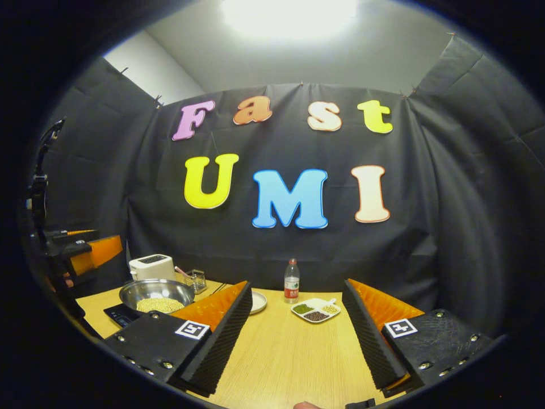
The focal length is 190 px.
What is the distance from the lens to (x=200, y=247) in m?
0.877

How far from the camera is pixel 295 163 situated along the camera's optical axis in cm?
83.2

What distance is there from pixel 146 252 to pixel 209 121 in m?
0.984

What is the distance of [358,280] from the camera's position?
2.228 ft

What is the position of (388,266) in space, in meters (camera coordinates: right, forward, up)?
(0.505, 0.647, -0.315)

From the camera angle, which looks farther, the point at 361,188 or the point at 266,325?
the point at 361,188

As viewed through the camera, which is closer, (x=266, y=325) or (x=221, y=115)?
(x=266, y=325)

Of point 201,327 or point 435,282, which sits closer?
point 201,327

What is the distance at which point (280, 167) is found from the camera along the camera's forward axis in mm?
845

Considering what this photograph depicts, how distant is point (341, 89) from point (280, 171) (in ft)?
2.384

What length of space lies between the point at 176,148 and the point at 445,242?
4.958 ft

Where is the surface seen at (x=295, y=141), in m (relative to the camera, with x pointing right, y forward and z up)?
(0.107, 0.848, 0.356)

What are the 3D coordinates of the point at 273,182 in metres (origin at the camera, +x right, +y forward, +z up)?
(0.003, 0.840, 0.115)

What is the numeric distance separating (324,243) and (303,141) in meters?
0.561

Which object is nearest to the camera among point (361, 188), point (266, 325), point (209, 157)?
point (266, 325)

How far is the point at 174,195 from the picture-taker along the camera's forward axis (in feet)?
3.108

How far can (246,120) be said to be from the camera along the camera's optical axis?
931 mm

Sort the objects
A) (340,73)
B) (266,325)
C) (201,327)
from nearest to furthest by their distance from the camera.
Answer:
(201,327) < (266,325) < (340,73)

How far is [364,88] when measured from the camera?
816mm

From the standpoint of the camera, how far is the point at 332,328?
42.8cm

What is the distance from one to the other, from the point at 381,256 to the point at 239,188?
750mm

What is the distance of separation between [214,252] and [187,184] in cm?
44.0

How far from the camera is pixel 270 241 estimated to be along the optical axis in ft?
2.654
